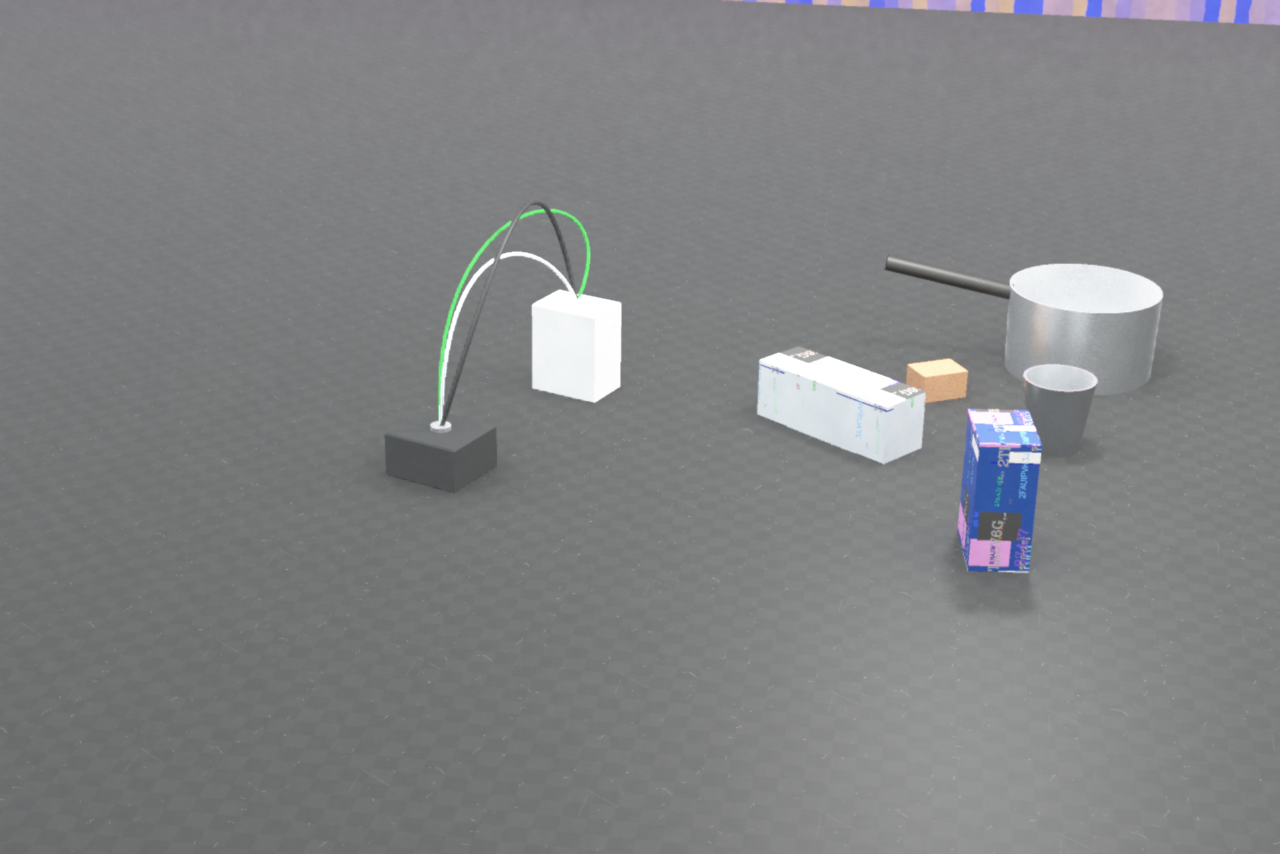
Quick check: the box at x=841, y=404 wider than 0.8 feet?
no
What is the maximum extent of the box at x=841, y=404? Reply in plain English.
Around 0.7 feet, longest side.
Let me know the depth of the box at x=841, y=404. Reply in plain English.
Roughly 8.0 feet.
